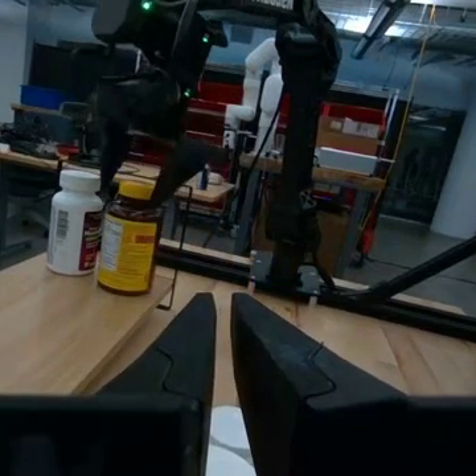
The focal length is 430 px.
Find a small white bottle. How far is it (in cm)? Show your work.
Pixel: (76, 204)
Edges: (72, 274), (79, 170)
Size in pixels = sqrt((79 - 72)^2 + (274 - 170)^2) = 104 px
True size ≈ 13.3 cm
Depth = focal length * true size / size in pixels = 430 * 13.3 / 104 = 55.0 cm
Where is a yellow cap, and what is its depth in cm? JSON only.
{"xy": [138, 191], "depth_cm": 50.4}
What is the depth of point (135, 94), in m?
0.426
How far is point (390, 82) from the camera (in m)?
4.432
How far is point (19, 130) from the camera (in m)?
2.991
